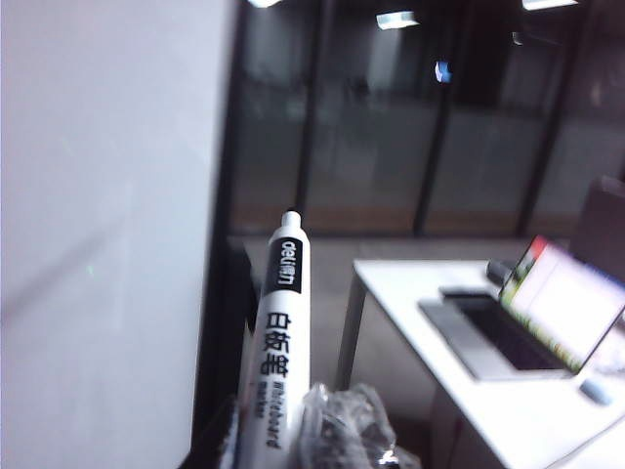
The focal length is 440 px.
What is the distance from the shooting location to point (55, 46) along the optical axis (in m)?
0.277

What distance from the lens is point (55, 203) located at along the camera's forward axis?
0.312 meters

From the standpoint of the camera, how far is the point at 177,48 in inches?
11.77

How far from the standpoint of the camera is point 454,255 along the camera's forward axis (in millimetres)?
3420

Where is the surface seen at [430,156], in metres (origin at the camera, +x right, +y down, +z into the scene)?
(0.813, -0.553, 3.223)

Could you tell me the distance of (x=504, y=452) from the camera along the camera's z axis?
0.750 meters

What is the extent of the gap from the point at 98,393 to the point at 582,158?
3858 mm

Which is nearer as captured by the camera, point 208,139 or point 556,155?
point 208,139

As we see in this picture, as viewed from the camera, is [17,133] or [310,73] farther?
[310,73]

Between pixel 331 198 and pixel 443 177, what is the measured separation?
85.9 cm

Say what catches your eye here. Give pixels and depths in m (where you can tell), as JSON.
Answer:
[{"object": "dark glass wall", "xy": [410, 128]}, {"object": "open laptop", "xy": [527, 313], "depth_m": 1.146}, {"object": "whiteboard", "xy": [108, 225], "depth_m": 0.329}, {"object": "white desk", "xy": [420, 313], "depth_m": 1.154}, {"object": "marker pen", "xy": [278, 342], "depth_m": 0.103}]

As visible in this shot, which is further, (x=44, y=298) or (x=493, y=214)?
(x=493, y=214)

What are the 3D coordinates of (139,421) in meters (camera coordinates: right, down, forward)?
(-0.160, 0.168, 0.398)

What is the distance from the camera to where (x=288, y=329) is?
0.107 meters

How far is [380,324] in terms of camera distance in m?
2.440

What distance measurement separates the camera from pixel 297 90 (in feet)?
9.418

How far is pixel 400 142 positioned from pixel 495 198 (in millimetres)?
928

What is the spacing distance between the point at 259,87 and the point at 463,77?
1.389 m
